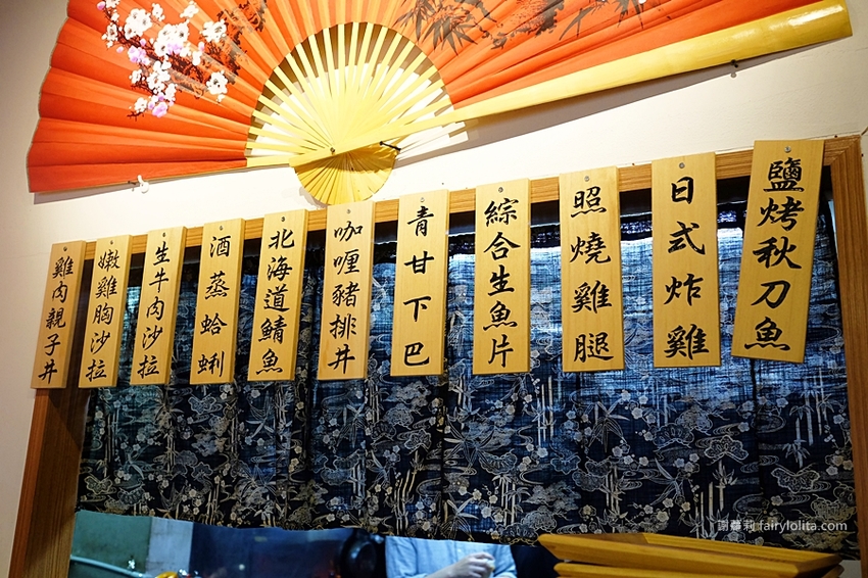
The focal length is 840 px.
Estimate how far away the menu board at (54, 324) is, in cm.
174.0
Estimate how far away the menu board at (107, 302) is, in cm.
168.1
